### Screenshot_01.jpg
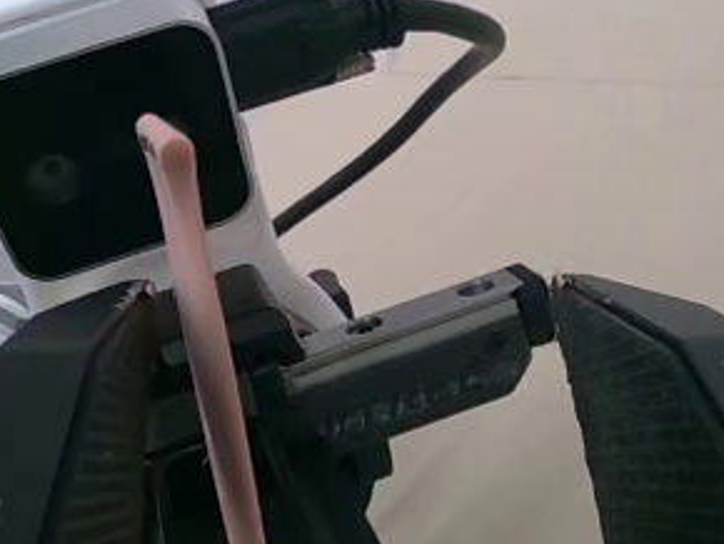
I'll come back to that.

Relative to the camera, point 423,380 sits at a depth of 158 mm.
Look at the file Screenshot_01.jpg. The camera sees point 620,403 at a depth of 88 mm.
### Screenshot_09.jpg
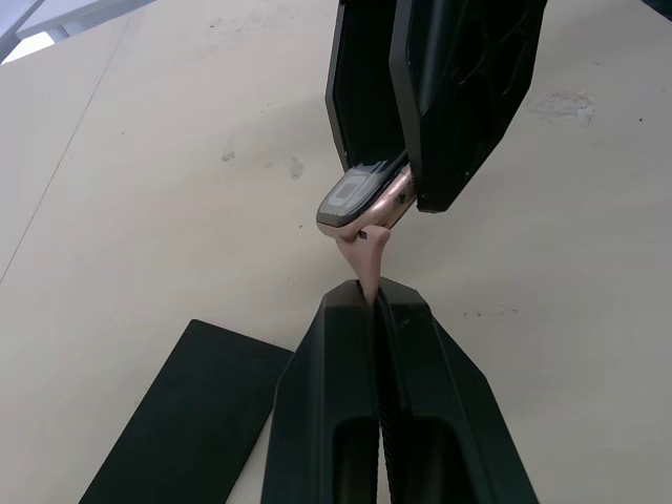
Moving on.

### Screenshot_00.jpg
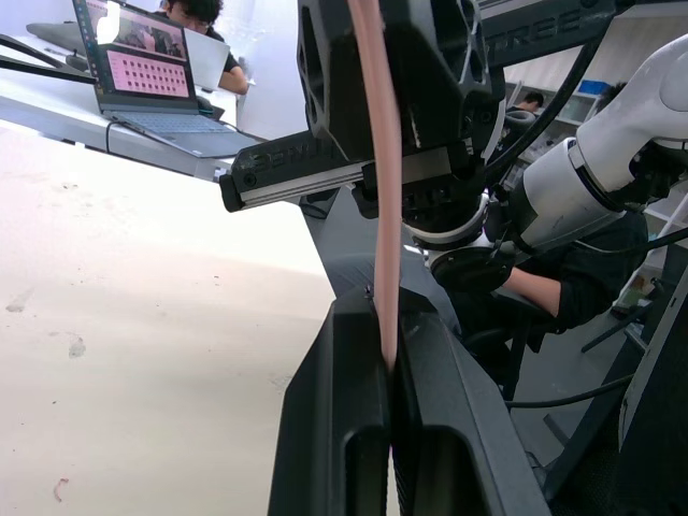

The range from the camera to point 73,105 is 792 mm.
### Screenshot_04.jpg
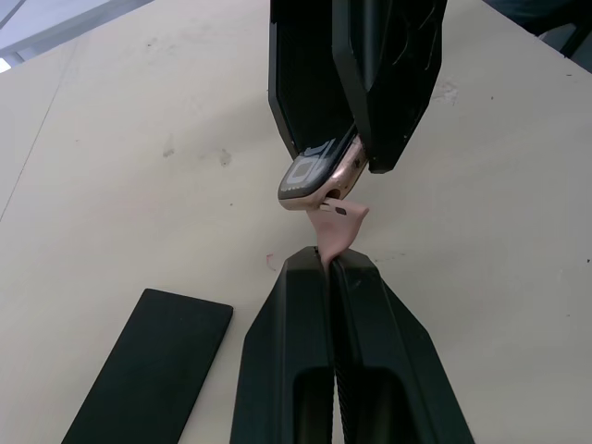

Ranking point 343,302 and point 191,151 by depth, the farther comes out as point 191,151.
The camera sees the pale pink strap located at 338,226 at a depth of 89 mm.
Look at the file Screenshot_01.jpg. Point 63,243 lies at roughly 150 mm from the camera.
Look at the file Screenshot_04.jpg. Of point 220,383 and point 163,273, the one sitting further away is point 163,273.
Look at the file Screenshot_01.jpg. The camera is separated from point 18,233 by 147 mm.
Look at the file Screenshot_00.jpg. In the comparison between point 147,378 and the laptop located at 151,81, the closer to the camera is point 147,378.
